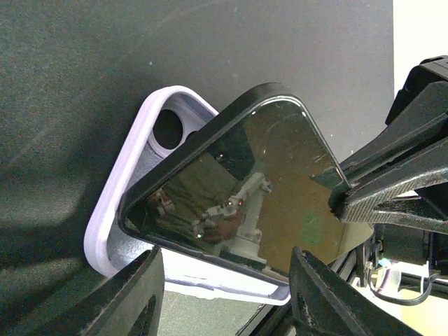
- Approach-axis distance from fingertips to the black phone seen at (245,168), please.
- 0.6 cm.
- Relative to the gripper, how far over to the left or right is the lilac phone case seen at (116,204)?
- 3.7 cm to the left.
- what's the side-to-side gap from the fingers to the black phone seen at (245,168)
- 0.6 cm to the right.
- How far away does the lilac phone case seen at (116,204) sit from the point where this was shot?
- 9.1 cm.
